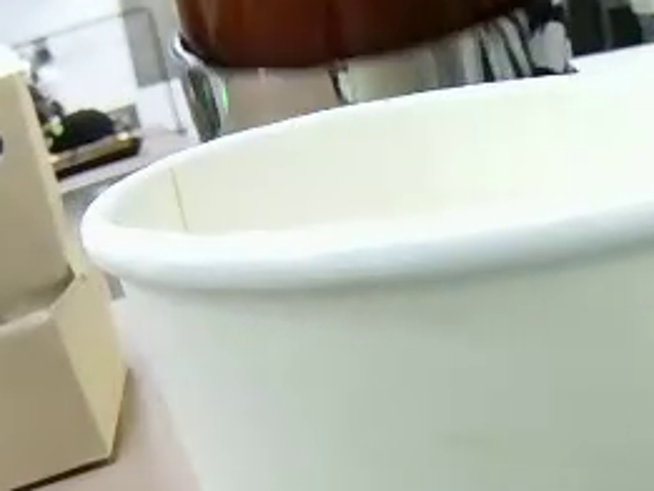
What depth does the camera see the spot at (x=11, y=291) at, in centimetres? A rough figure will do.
The spot at (x=11, y=291) sits about 57 cm away.
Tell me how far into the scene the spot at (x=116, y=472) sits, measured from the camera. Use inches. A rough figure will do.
I'd estimate 19 in.
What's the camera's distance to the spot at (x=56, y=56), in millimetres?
Around 5927 mm.
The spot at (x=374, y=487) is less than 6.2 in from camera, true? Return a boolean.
true
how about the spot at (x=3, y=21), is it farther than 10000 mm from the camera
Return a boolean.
false
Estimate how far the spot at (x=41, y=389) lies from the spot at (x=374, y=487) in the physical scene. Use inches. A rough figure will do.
approx 18 in
